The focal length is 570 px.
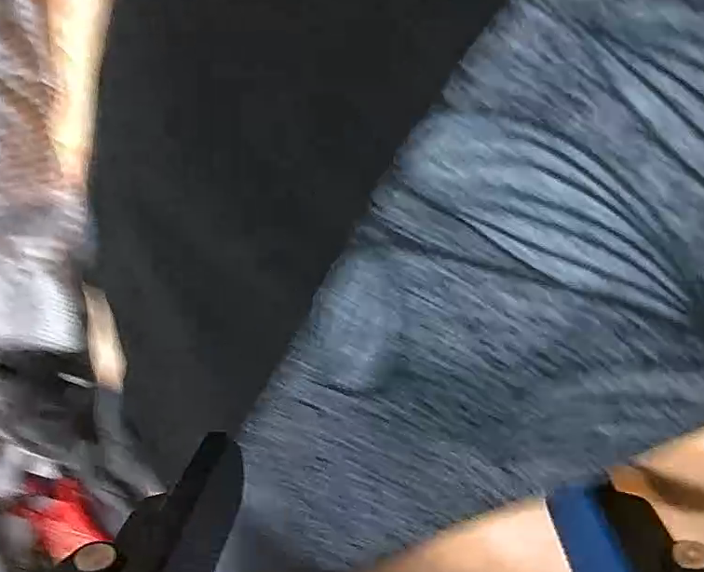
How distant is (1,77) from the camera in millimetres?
375

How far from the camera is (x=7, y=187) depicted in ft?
1.514

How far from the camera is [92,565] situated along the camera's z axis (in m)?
0.076

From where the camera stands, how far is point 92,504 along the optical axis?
3.756 feet

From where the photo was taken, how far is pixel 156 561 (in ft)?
0.272

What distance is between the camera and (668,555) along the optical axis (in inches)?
2.81

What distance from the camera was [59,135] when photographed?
0.445 meters

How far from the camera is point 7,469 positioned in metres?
1.057
